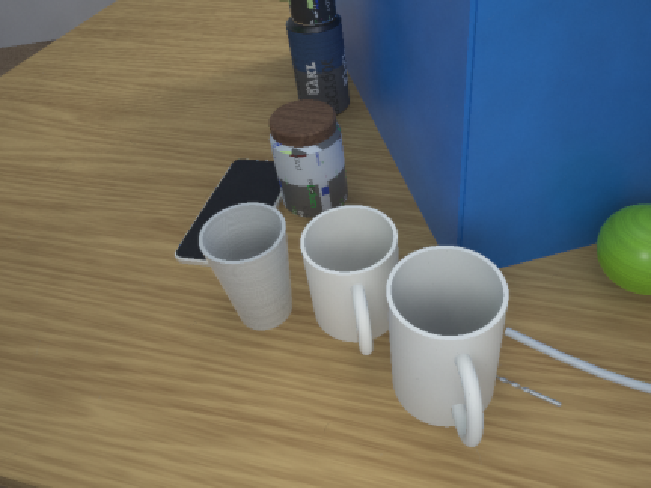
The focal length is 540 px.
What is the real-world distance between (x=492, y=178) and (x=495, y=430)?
18.2 cm

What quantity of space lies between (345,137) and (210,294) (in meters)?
0.26

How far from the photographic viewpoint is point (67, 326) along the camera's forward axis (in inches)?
19.87

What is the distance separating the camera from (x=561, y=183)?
1.401 feet

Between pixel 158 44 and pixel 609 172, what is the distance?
0.76 m

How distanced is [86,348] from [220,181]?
0.720 ft

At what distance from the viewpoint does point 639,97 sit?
0.38m

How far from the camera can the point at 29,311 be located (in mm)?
523

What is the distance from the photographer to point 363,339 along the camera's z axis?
0.39 metres

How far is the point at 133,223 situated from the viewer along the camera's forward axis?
59.2 centimetres

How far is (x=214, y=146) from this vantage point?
0.68m

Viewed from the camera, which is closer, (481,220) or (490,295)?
(490,295)

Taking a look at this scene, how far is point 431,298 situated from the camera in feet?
1.34

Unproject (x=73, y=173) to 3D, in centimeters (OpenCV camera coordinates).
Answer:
(-29.9, -8.5, 67.0)

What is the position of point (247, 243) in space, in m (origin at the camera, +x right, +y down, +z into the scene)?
(-0.065, -0.001, 0.467)
